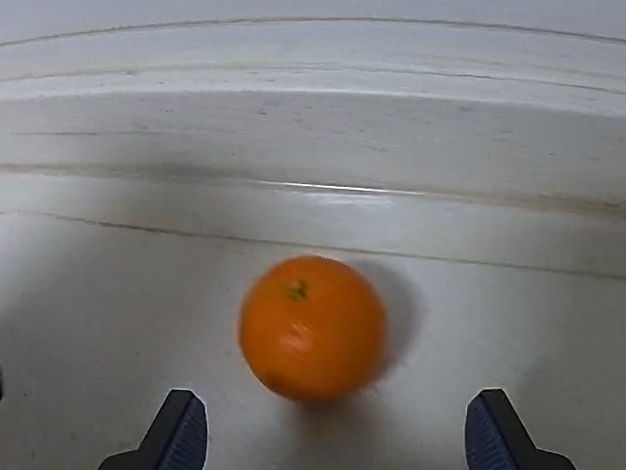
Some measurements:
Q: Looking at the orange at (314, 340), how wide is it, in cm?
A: 4.1 centimetres
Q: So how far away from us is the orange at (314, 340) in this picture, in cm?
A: 14.8 centimetres
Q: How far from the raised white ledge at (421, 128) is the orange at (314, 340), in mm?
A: 84 millimetres
